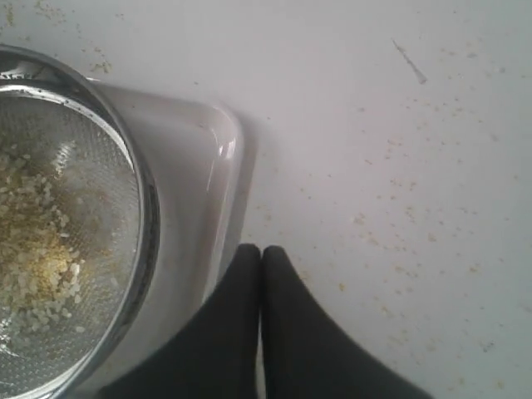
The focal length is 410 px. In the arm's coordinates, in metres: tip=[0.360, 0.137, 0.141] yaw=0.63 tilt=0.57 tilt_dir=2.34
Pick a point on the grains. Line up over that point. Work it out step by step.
Grains: at (34, 250)
Where the gripper would land: (280, 284)
Gap right in the image ~ -0.143 m
Gap up in the image ~ 0.016 m
Image right, in the arm's axes = (cos(yaw), sin(yaw)) = (cos(0.63), sin(0.63)) = (0.808, 0.589)
Image up, in the arm's axes = (-sin(yaw), cos(yaw)) = (-0.589, 0.808)
Move = gap right * image right + gap up * image up = -0.143 * (0.808, 0.589) + 0.016 * (-0.589, 0.808) = (-0.125, -0.071) m
New position = tip + move = (0.360, 0.137) + (-0.125, -0.071) = (0.235, 0.066) m
Length of the move = sqrt((-0.125)**2 + (-0.071)**2) = 0.144 m
Lined up before the move (within 0.02 m)? 0.144 >= 0.02, so no
